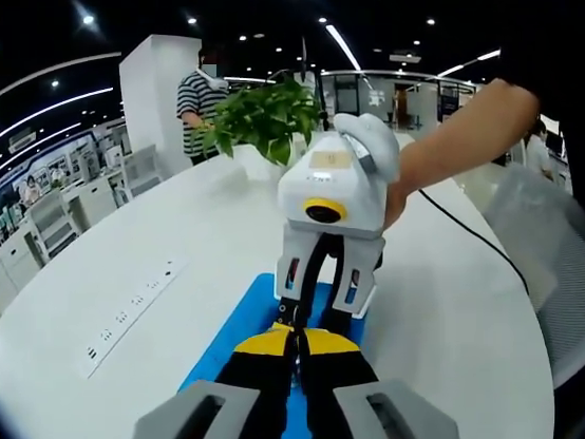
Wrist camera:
more distant of pixel (377, 204) / pixel (351, 90) ... Pixel (351, 90).
camera depth of pixel (205, 284) ... 0.309 meters.
farther from camera (pixel (118, 179) vs pixel (354, 70)) ... Pixel (354, 70).
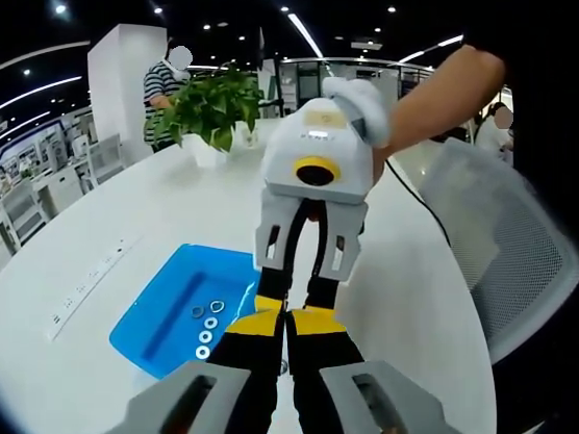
more distant of pixel (109, 112) / pixel (296, 56) ... Pixel (296, 56).
camera depth of pixel (235, 106) ... 0.580 meters.
farther from camera (pixel (423, 47) vs pixel (446, 237)) ... Pixel (423, 47).
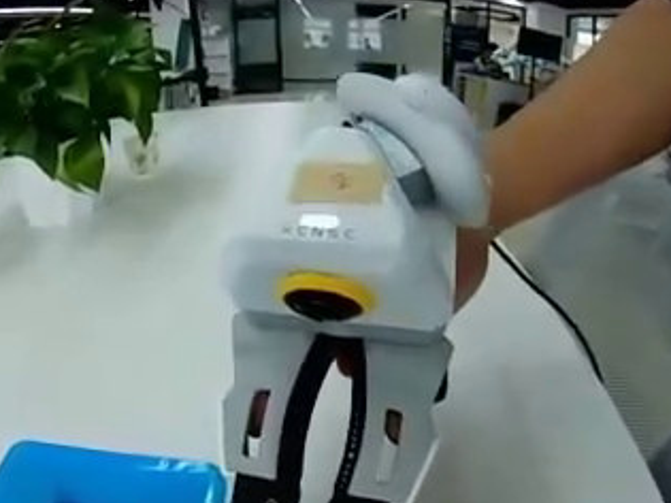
more distant of pixel (243, 391) / pixel (476, 286) ... Pixel (476, 286).
camera depth of pixel (539, 414) ... 0.285 meters.
farther from camera (pixel (557, 169) vs pixel (550, 13)) ... Pixel (550, 13).
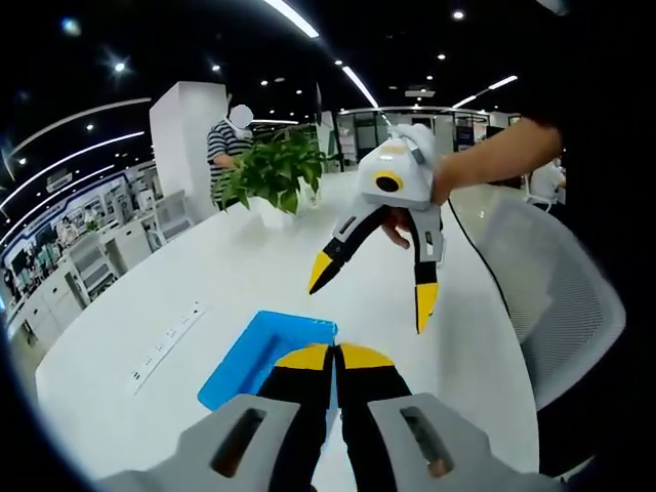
more distant of pixel (285, 121) / pixel (217, 262) ... Pixel (285, 121).
camera depth of pixel (236, 112) ... 1.325 meters.
farther from camera (pixel (308, 248) vs pixel (463, 347)) ... Pixel (308, 248).
